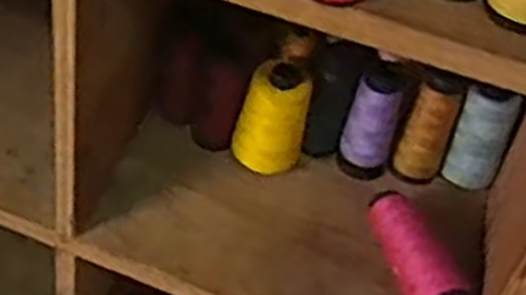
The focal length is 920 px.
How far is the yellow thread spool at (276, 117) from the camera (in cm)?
81.7
